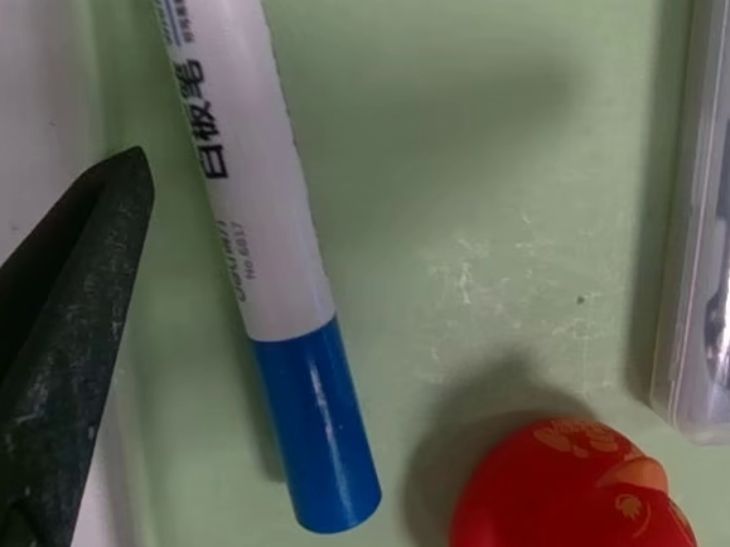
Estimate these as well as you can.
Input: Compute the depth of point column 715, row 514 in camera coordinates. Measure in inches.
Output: about 7.5 in
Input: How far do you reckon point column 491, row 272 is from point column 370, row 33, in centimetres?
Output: about 5.2 cm
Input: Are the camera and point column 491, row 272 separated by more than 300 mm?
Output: no
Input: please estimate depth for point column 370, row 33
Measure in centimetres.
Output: about 14.1 cm
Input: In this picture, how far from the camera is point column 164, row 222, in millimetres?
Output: about 143 mm
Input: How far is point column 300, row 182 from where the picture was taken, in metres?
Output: about 0.138 m
